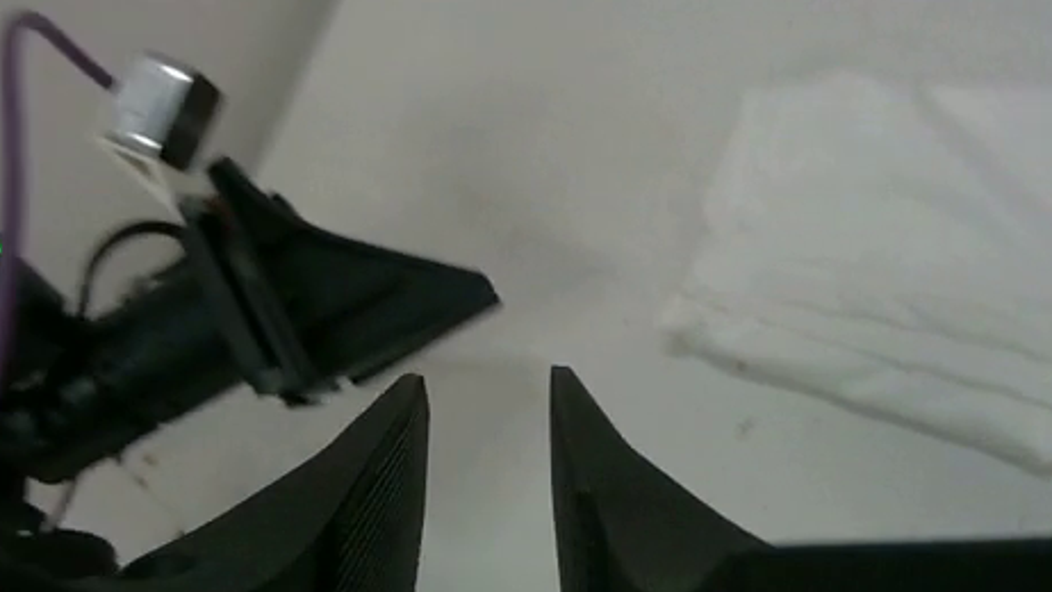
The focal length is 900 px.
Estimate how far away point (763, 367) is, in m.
0.373
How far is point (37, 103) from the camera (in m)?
0.724
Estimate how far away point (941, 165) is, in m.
0.356
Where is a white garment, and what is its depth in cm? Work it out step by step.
Location: (925, 256)
Endpoints: (873, 410), (981, 86)
Apparent size = sqrt((981 - 873)^2 + (410 - 86)^2) = 342 px
Real size: about 14.0 cm
Depth = focal length * real size / apparent size = 900 * 14.0 / 342 = 36.8 cm
